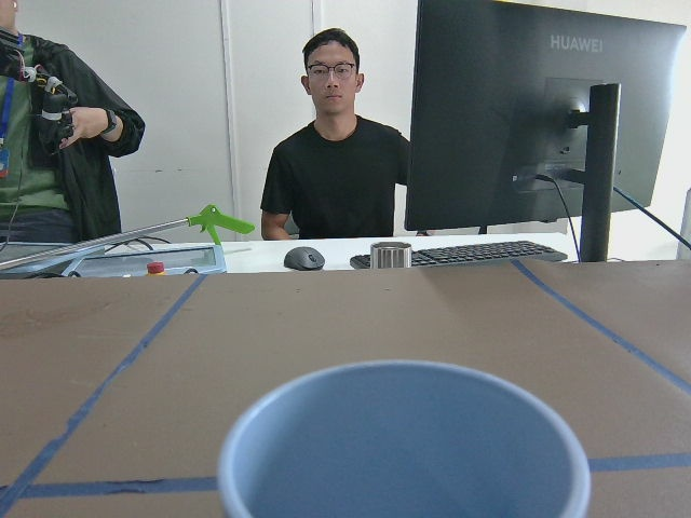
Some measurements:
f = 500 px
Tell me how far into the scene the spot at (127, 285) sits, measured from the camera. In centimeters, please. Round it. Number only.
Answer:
60
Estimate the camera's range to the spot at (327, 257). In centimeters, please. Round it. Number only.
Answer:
113
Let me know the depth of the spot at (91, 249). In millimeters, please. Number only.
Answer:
1055
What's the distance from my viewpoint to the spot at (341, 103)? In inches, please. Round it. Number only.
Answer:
50
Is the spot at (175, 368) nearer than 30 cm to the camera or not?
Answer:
nope
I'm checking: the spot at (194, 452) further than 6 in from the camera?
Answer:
yep
